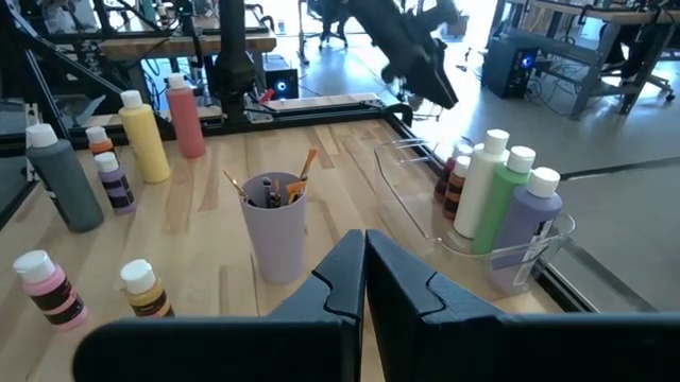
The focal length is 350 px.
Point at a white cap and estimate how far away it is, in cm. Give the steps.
Pixel: (34, 265)
Edge pixels: (25, 254), (43, 280)
Apparent size = √((43 - 25)² + (280 - 254)²) = 32 px
Real size ≈ 3.1 cm
Depth = focal length × real size / apparent size = 350 × 3.1 / 32 = 33.9 cm
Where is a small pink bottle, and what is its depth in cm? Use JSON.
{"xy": [48, 288], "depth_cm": 35.2}
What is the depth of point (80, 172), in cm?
47.9
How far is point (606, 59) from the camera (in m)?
2.792
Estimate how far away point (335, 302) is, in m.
0.062
